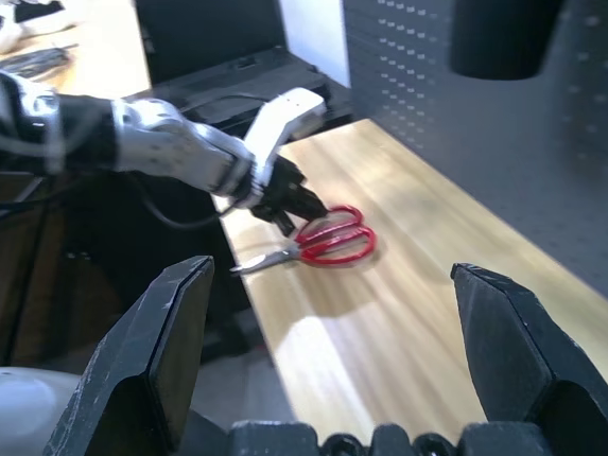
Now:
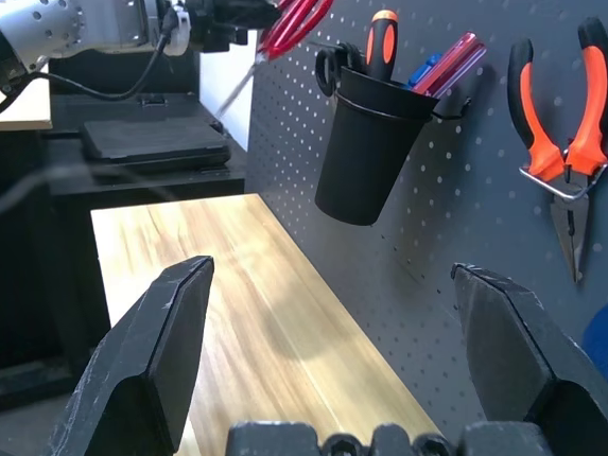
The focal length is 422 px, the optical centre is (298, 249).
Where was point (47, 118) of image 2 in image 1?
[148, 88]
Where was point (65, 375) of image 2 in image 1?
[215, 340]
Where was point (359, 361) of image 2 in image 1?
[531, 275]
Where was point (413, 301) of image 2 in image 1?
[604, 183]
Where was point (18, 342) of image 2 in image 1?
hidden
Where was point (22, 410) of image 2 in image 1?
hidden
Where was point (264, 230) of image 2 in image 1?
[383, 153]
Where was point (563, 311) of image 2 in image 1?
out of view
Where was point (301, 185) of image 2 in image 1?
[419, 86]
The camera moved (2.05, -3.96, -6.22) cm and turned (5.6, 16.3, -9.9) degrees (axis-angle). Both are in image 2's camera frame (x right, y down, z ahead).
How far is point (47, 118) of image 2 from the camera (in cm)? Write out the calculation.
In image 1: (148, 88)
Lens distortion: small
Without the rotation = (148, 88) rotated by (-5.6, -16.3, 9.9) degrees = (35, 78)
Shift in y = 78 - 118 = -40 px
Pixels from centre = 78 - 249 = -171 px
Depth = (focal length · move down - pixels from centre · move ahead) / shift = (422 · (-3.96) - (-171) · (-6.22)) / (-40) = (-1671.12 - 1063.62) / (-40) = -2734.74 / (-40) = 68.4 cm
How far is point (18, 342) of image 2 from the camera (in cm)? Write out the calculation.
In image 1: hidden, so can't triangulate
Depth by eye ≈ 105.4 cm
